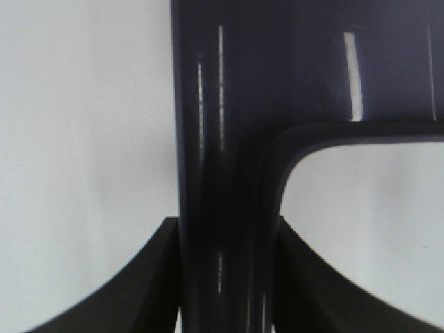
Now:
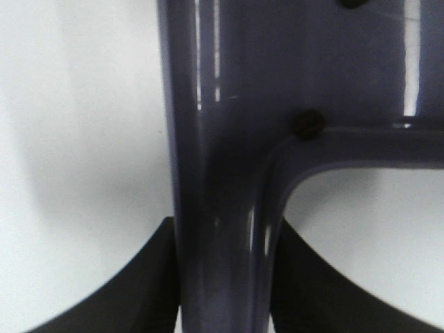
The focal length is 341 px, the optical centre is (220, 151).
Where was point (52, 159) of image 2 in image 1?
[119, 184]
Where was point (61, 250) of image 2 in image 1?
[112, 249]
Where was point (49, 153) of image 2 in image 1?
[118, 179]
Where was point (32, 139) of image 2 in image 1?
[108, 170]
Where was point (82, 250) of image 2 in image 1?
[126, 249]
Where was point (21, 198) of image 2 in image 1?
[92, 210]
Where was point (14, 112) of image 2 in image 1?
[101, 153]
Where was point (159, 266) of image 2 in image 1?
on the gripper
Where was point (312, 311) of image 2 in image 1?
on the gripper
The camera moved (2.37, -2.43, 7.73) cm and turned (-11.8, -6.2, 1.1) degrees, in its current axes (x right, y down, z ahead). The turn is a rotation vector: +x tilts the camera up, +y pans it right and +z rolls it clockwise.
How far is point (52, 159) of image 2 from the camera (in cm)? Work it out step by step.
Match in image 1: (119, 184)
Lens distortion: small
With the camera's turn undone = (119, 184) rotated by (11.8, 6.2, -1.1) degrees = (158, 115)
Disparity in x = 158 - 52 = 106 px
Pixels from centre = 158 - 220 = -62 px
Depth = (focal length * move right - pixels from centre * move ahead) / disparity = (341 * 2.37 - (-62) * 7.73) / 106 = (808.17 - (-479.26)) / 106 = 1287.43 / 106 = 12.1 cm
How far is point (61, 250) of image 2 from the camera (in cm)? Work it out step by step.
Match in image 1: (112, 249)
Lens distortion: small
With the camera's turn undone = (112, 249) rotated by (11.8, 6.2, -1.1) degrees = (156, 176)
Disparity in x = 156 - 61 = 95 px
Pixels from centre = 156 - 220 = -64 px
Depth = (focal length * move right - pixels from centre * move ahead) / disparity = (341 * 2.37 - (-64) * 7.73) / 95 = (808.17 - (-494.72)) / 95 = 1302.89 / 95 = 13.7 cm
